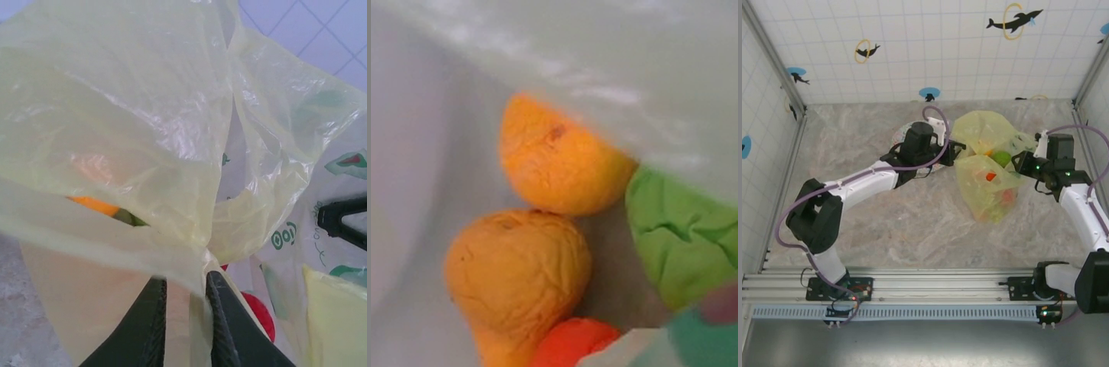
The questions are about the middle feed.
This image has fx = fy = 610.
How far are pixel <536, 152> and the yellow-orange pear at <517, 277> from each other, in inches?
It comes to 2.2 in.
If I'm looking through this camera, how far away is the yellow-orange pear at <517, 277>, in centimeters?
Estimated at 24.6 cm.
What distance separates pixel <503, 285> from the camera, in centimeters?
24.6 cm or so.
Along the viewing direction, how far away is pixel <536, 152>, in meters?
0.263 m or so.
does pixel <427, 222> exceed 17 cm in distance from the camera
Yes.
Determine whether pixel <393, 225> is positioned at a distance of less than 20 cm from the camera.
No.
